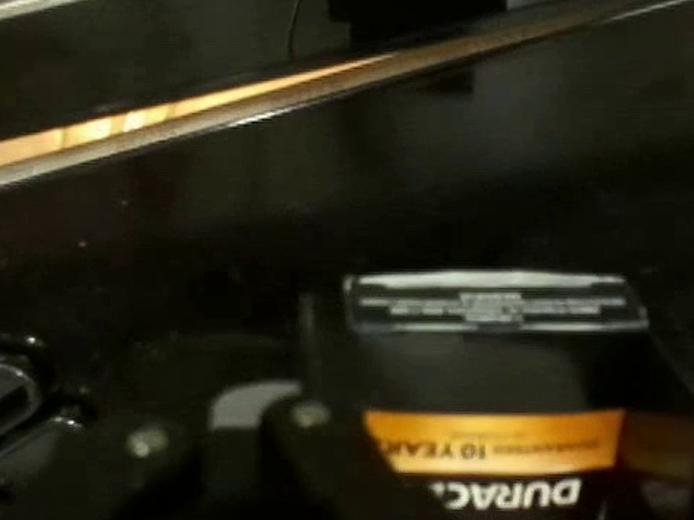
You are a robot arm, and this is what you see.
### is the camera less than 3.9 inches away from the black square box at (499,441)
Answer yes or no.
No.

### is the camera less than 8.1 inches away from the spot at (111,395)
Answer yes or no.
No.

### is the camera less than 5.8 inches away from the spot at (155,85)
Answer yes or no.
No.

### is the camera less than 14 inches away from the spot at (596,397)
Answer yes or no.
Yes.

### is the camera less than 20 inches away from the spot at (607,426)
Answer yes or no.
Yes.

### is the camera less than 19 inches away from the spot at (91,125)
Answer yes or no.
Yes.

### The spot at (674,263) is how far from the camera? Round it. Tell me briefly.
About 11 inches.

